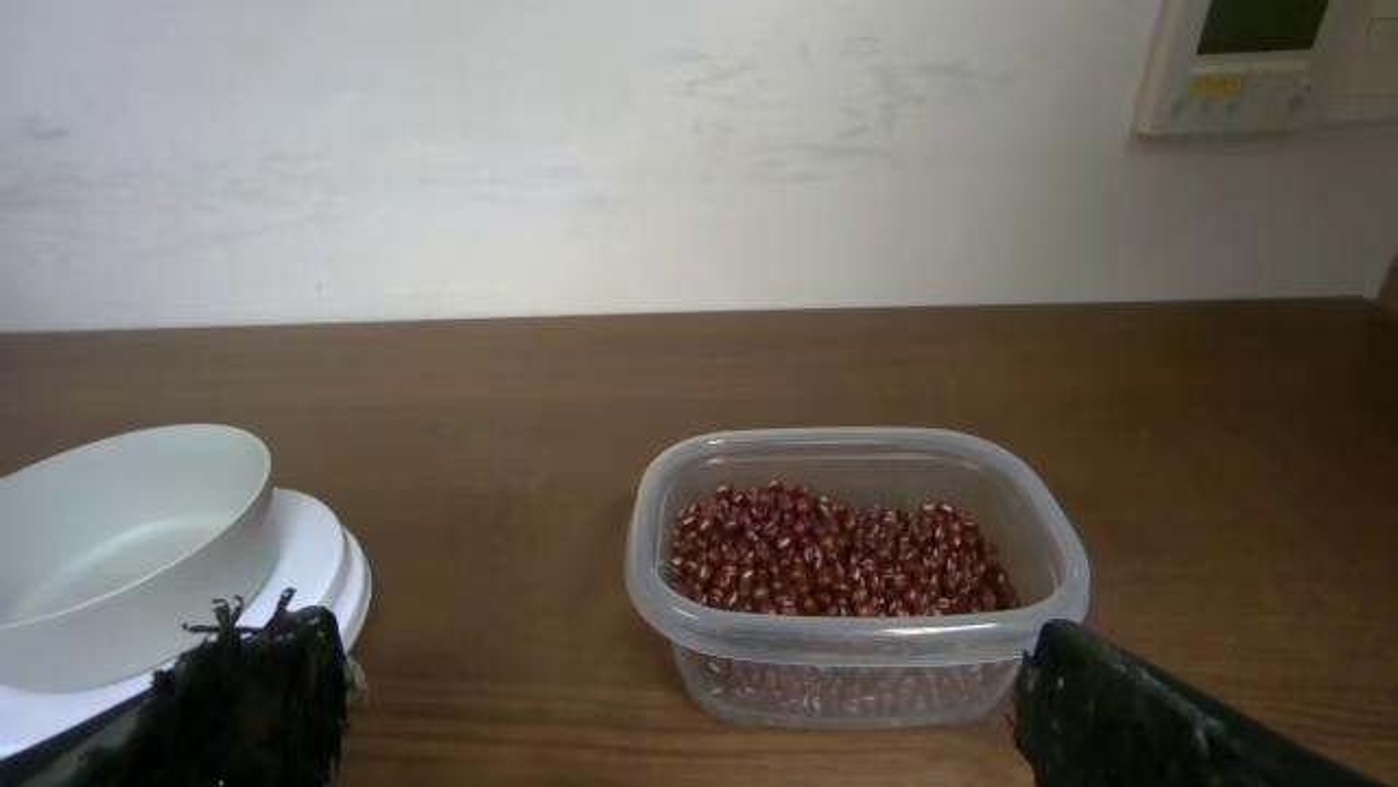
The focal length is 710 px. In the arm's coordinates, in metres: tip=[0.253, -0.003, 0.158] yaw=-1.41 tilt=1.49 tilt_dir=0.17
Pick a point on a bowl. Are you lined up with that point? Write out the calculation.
Bowl: pixel (138, 536)
Going straight down, the gripper lands: below the image
Error right in the image ≈ -0.259 m
Error up in the image ≈ 0.177 m
Image right, in the arm's axes = (cos(yaw), sin(yaw)) = (cos(-1.41), sin(-1.41)) = (0.160, -0.987)
Image up, in the arm's axes = (-sin(yaw), cos(yaw)) = (0.987, 0.160)
Move = error right · image right + error up · image up = -0.259 · (0.160, -0.987) + 0.177 · (0.987, 0.160) = (0.133, 0.284) m
Target = tip + move = (0.253, -0.003) + (0.133, 0.284) = (0.386, 0.281) m
Length of the move = √(0.133² + 0.284²) = 0.314 m
Lined up (within 0.02 m)? 0.314 ≥ 0.02, so no
